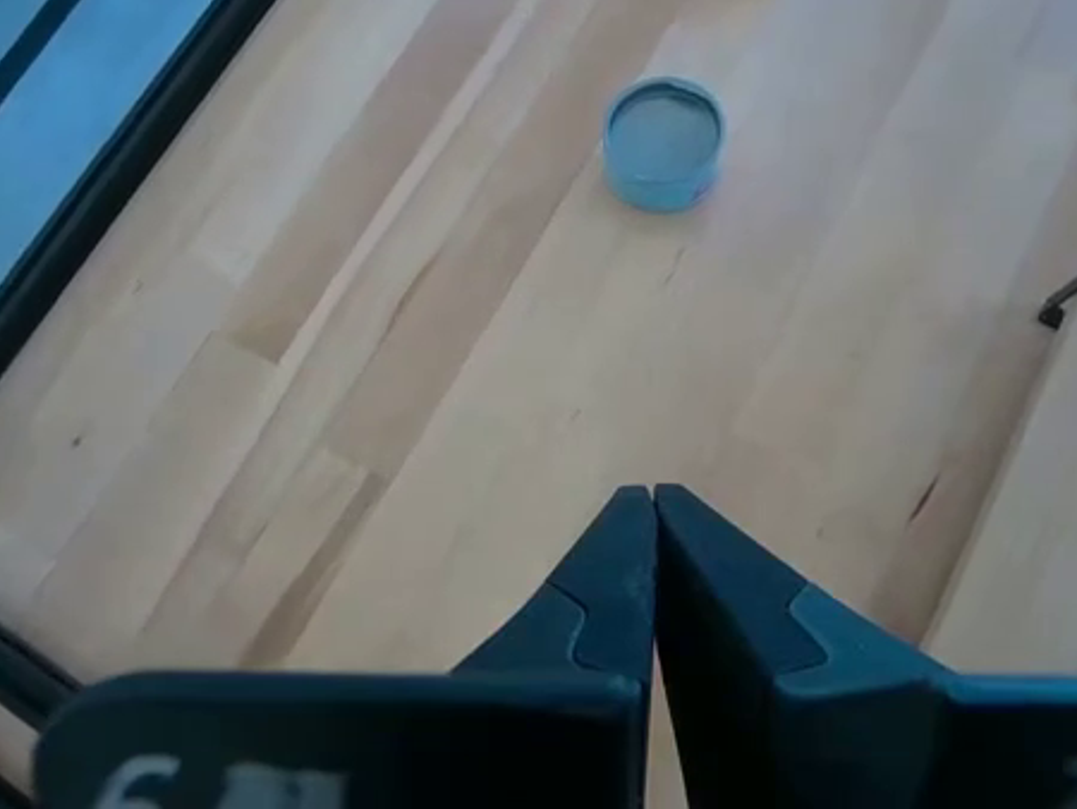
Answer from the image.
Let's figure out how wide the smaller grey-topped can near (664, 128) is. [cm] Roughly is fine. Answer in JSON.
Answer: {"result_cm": 6}
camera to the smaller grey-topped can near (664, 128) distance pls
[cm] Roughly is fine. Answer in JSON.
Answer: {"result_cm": 42}
